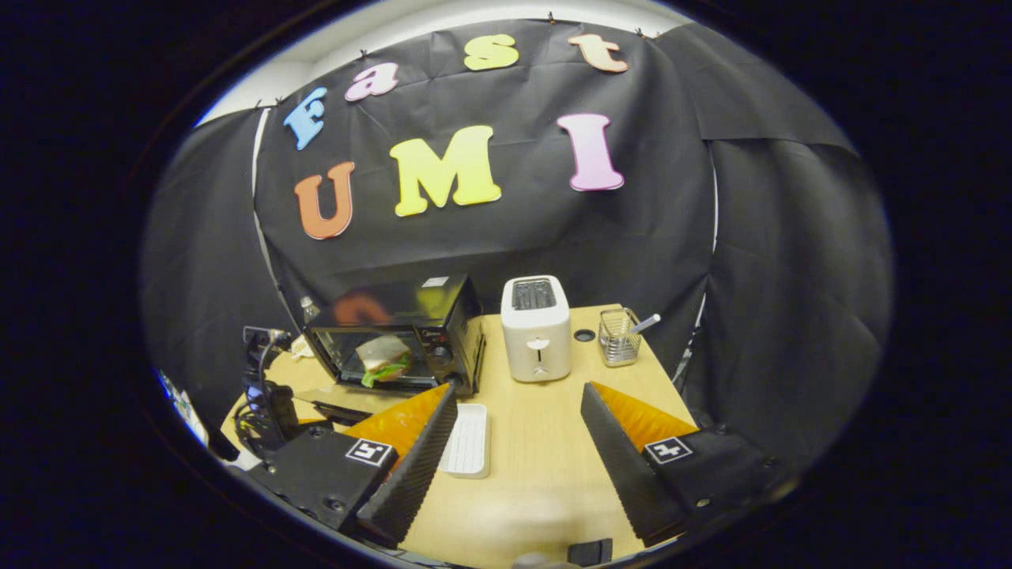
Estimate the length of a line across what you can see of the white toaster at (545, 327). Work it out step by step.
Real size ≈ 11.0 cm
Edge pixels: (504, 331), (569, 325)
Size in pixels = sqrt((569 - 504)^2 + (331 - 325)^2) = 65 px
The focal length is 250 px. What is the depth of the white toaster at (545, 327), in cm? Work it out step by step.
Depth = focal length * real size / size in pixels = 250 * 11.0 / 65 = 42.3 cm
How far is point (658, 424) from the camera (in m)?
0.084
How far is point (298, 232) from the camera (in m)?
0.765
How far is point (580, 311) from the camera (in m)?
0.682
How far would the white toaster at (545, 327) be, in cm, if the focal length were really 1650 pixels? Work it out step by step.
Depth = focal length * real size / size in pixels = 1650 * 11.0 / 65 = 279.2 cm
